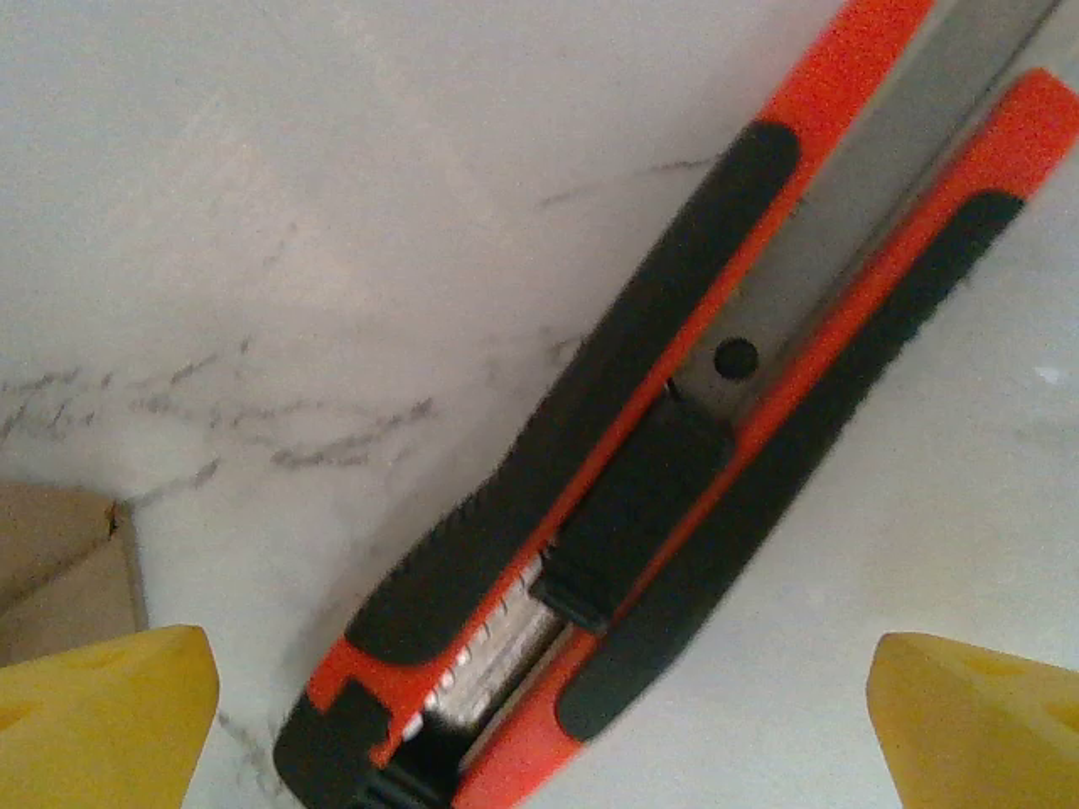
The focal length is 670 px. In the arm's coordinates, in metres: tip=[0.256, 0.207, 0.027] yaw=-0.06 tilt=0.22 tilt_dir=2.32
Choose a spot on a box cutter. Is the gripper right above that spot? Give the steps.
Box cutter: at (552, 597)
Where the gripper would land: (546, 653)
Offset right in the picture ≈ 0.001 m
Offset up in the picture ≈ 0.012 m
Picture right, in the arm's axes = (cos(yaw), sin(yaw)) = (cos(-0.06), sin(-0.06)) = (0.998, -0.060)
Picture up, in the arm's axes = (-sin(yaw), cos(yaw)) = (0.060, 0.998)
Move = offset right · picture right + offset up · picture up = 0.001 · (0.998, -0.060) + 0.012 · (0.060, 0.998) = (0.002, 0.012) m
Goal = tip + move = (0.256, 0.207) + (0.002, 0.012) = (0.258, 0.219) m
Length of the move = √(0.002² + 0.012²) = 0.012 m
Lined up (within 0.02 m)? 0.012 < 0.02, so yes
